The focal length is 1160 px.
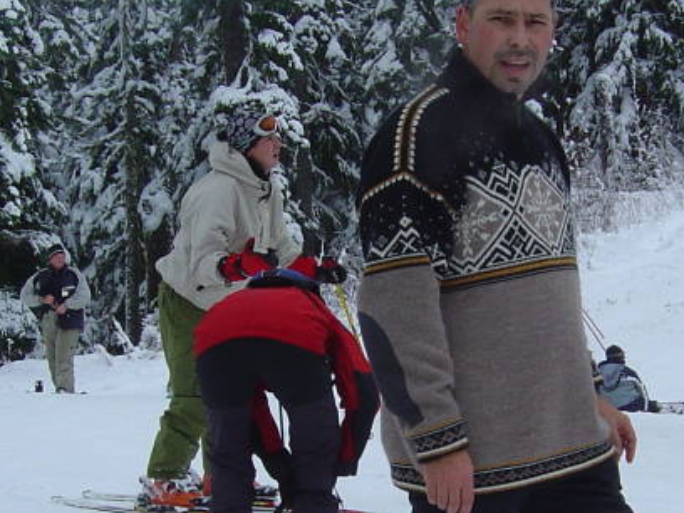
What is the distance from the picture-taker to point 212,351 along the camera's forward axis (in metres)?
5.07

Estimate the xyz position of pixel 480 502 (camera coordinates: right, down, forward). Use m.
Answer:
(0.31, 0.55, 2.55)

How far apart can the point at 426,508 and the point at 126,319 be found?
79.9 ft

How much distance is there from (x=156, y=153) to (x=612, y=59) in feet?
35.8

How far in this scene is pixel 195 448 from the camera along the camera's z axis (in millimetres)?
6787

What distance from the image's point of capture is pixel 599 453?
2.64 metres

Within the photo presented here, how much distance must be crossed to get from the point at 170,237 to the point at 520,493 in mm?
23808

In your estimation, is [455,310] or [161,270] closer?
[455,310]

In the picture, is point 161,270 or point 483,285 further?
point 161,270

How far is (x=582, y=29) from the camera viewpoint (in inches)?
1109

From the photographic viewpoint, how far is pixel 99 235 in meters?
28.7

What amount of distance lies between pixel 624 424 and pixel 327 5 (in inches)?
871

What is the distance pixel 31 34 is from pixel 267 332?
1906cm

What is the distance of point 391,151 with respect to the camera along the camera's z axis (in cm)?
258

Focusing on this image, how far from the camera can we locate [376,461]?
9.30m

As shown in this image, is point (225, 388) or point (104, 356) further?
point (104, 356)

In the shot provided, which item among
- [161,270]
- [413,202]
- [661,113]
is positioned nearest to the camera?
[413,202]

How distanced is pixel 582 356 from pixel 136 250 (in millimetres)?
25087

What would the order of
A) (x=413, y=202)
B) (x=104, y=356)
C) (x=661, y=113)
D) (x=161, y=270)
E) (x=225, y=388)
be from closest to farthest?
(x=413, y=202) < (x=225, y=388) < (x=161, y=270) < (x=104, y=356) < (x=661, y=113)

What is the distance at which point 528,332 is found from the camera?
260 cm

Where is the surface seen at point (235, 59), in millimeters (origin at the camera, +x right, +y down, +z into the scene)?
(-2068, -3850, 22917)

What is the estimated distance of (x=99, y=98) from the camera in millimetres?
27961

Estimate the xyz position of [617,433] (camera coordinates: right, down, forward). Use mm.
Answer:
(682, 437, 2811)
